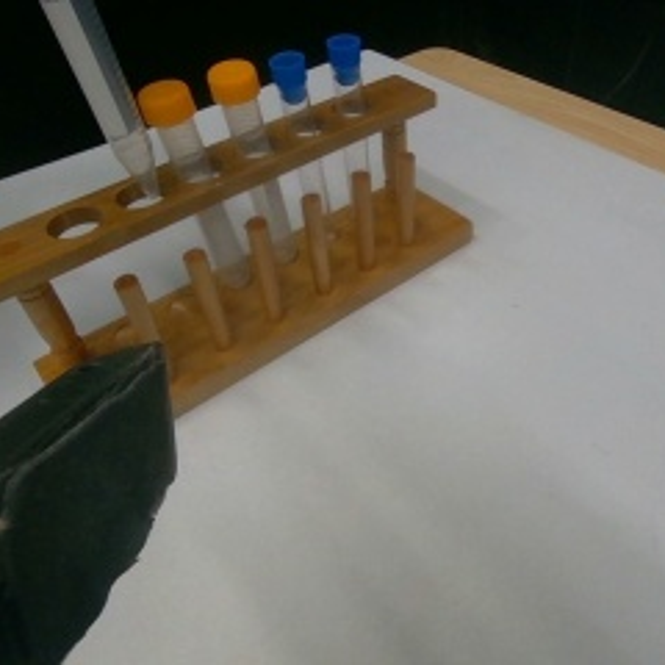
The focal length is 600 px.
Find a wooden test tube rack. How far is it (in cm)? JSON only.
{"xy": [225, 328], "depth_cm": 28.5}
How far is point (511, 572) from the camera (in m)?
0.23
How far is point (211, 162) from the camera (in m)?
0.28
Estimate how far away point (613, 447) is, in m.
0.27
